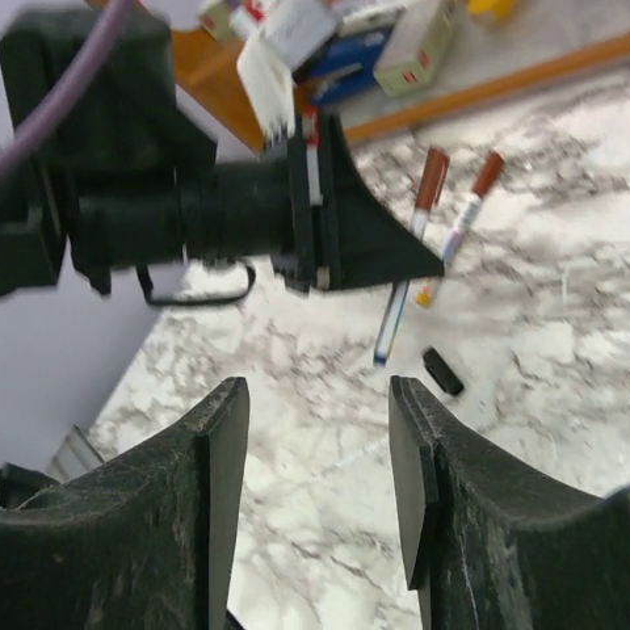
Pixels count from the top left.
The axial distance from the jaws to the finished pen located at (x=437, y=163) is 8.6 inches.
To reach the finished pen located at (x=437, y=163), the hand has to go right.
